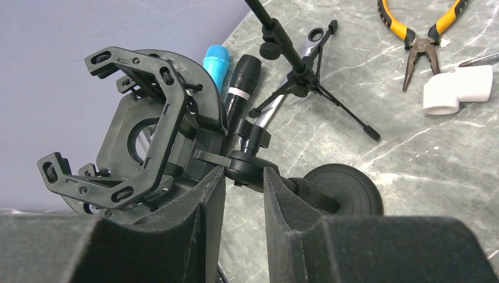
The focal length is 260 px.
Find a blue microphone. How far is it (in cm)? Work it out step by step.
Pixel: (215, 61)
Endpoints: (203, 62), (227, 71)
Apparent size = sqrt((227 - 203)^2 + (71 - 62)^2) = 26 px
True size: about 4.6 cm
Distance = focal length * true size / apparent size = 260 * 4.6 / 26 = 46.0 cm
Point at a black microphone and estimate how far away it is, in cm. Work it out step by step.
Pixel: (245, 78)
Endpoints: (227, 92), (247, 101)
Apparent size = sqrt((247 - 227)^2 + (101 - 92)^2) = 22 px
True size: about 3.6 cm
Distance = focal length * true size / apparent size = 260 * 3.6 / 22 = 42.5 cm
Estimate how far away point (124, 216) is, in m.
0.131
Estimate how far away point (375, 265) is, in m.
0.030
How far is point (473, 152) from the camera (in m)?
0.272
